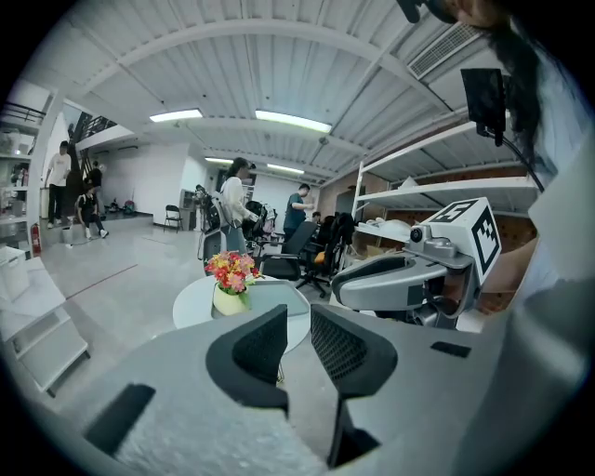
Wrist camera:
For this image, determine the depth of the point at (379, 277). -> Roughly 0.112 m.
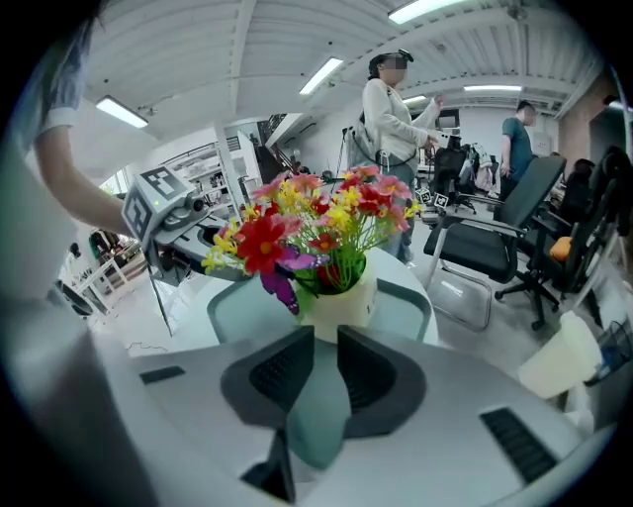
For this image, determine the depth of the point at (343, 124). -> Roughly 3.491 m.
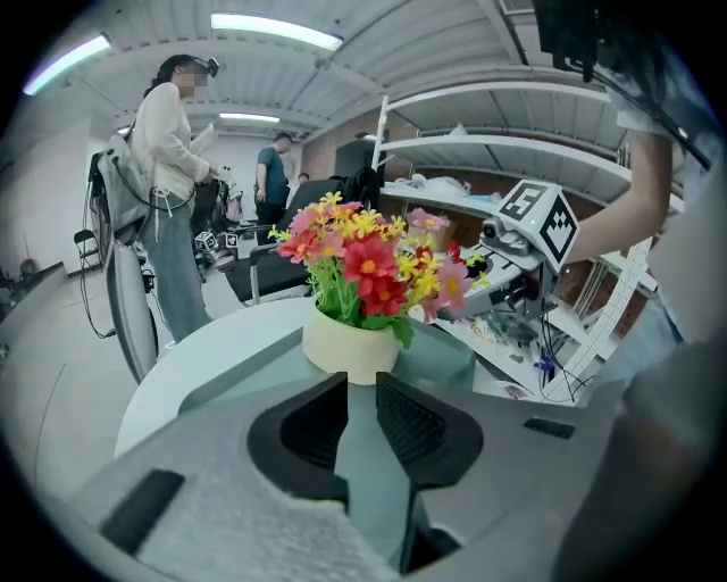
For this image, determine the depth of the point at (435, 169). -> Roughly 1.537 m.
